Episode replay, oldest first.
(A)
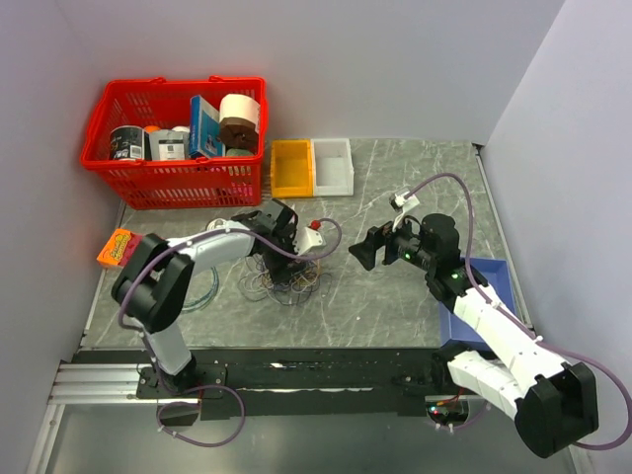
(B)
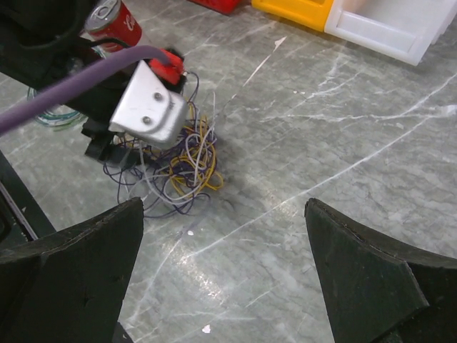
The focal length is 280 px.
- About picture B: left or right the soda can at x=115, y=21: Left
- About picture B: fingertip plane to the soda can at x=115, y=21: 0.309 m
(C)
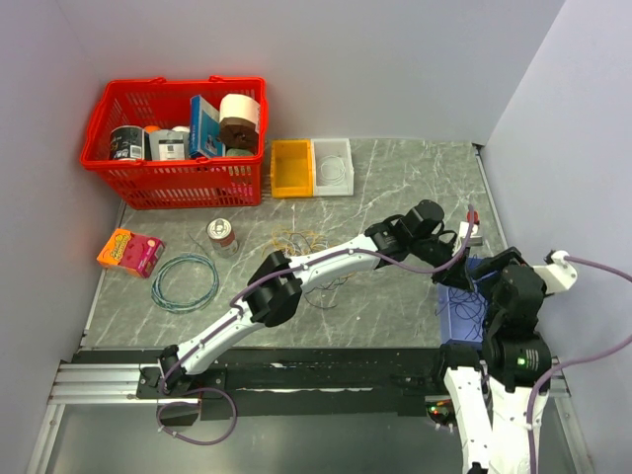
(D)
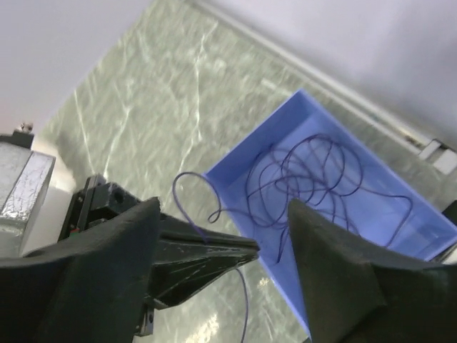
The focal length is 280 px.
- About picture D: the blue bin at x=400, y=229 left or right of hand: Right
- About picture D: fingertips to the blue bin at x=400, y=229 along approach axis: 0.074 m
